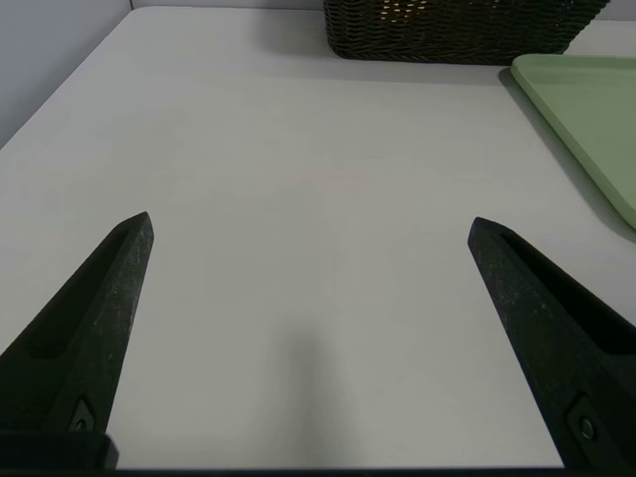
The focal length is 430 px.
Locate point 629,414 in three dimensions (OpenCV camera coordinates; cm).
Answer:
(4.9, 2.8, 7.2)

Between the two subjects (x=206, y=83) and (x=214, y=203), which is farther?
(x=206, y=83)

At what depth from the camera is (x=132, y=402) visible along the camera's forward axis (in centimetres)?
17.4

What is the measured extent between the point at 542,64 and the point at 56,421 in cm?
50.4

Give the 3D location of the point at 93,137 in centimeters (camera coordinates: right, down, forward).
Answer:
(-17.4, -7.9, 31.6)

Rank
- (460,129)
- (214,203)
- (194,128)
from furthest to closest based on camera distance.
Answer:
(460,129)
(194,128)
(214,203)

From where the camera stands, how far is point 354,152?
0.324 metres

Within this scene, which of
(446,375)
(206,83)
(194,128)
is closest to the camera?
(446,375)

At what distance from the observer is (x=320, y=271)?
236 mm

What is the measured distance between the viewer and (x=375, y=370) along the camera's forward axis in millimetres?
196

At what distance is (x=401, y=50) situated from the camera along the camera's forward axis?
43.4 cm

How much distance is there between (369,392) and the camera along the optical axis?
188 millimetres

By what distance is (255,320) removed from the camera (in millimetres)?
209

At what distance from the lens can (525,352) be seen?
10.2cm

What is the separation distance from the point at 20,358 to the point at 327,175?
247 millimetres

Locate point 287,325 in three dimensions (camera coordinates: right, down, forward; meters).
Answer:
(-0.015, 0.043, 0.209)

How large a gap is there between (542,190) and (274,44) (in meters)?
0.313

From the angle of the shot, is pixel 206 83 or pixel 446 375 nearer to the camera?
pixel 446 375

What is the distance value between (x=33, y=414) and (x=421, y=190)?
0.267 metres

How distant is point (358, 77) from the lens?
1.361 feet

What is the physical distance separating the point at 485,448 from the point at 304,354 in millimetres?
82

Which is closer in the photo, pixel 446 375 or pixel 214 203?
pixel 446 375
